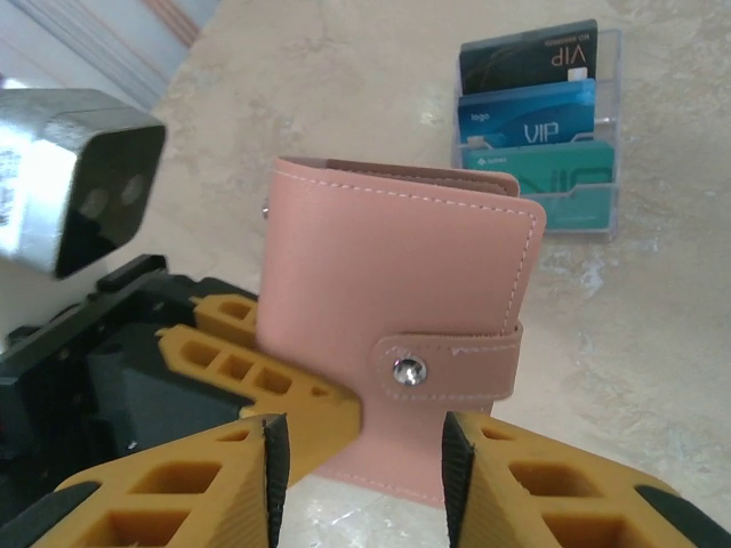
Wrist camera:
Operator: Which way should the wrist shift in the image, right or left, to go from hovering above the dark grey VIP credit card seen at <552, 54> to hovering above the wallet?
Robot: left
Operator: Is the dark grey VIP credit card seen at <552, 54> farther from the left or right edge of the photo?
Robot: left
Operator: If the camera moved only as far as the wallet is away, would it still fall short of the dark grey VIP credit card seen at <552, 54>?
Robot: yes
